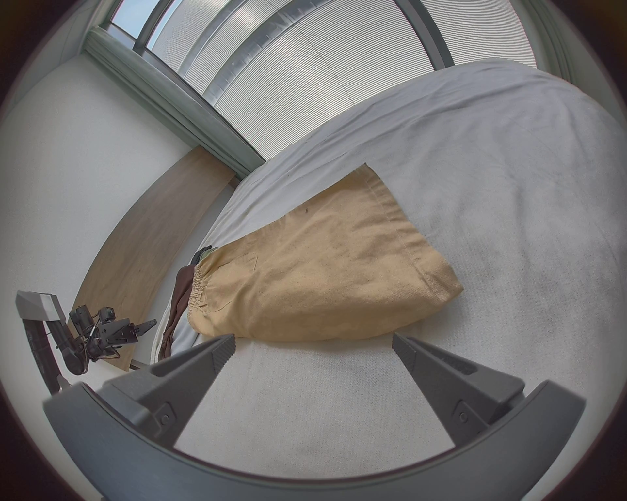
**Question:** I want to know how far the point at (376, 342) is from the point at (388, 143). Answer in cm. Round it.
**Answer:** About 35 cm

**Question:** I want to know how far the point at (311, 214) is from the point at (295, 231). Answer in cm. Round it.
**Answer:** About 4 cm

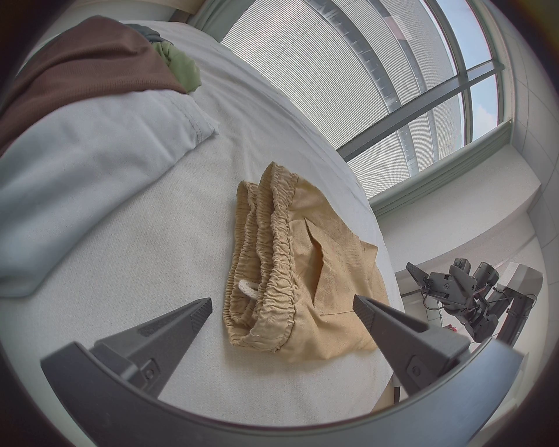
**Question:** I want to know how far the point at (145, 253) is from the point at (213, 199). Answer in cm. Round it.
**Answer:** About 8 cm

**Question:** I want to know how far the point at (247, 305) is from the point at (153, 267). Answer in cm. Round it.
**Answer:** About 7 cm

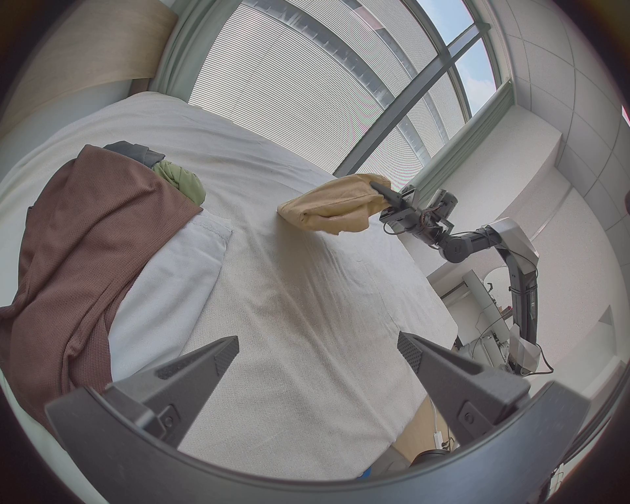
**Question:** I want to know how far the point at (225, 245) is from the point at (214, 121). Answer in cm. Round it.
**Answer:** About 83 cm

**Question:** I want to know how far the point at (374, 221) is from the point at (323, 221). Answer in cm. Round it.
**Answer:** About 89 cm

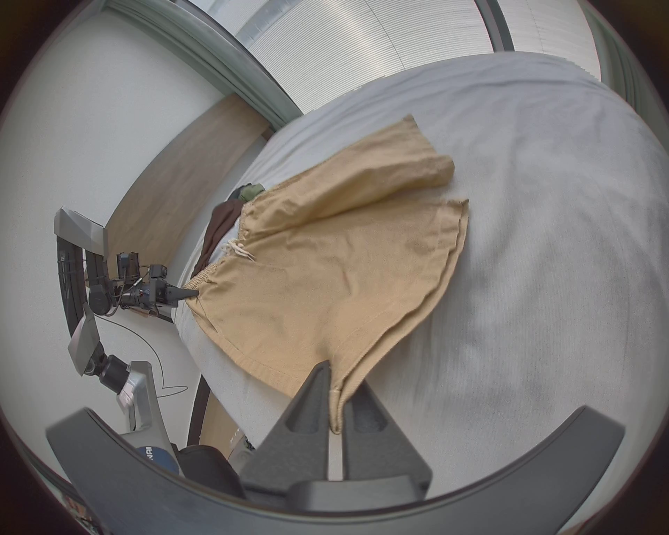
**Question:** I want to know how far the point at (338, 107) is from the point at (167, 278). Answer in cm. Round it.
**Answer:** About 117 cm

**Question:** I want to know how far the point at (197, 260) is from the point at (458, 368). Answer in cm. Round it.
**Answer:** About 87 cm

